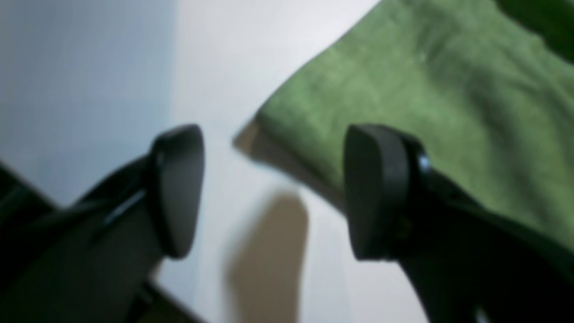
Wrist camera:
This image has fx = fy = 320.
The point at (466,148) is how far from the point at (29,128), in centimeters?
I'd say 20.3 centimeters.
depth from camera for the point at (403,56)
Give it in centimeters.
The camera is 17.0 centimeters from the point at (403,56).
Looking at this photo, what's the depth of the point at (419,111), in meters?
0.166 meters from the camera.
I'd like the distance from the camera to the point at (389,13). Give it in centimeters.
Somewhere near 17.0 centimeters.
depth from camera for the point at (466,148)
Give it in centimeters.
Roughly 16.6 centimeters from the viewpoint.
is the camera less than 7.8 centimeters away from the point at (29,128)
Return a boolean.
false
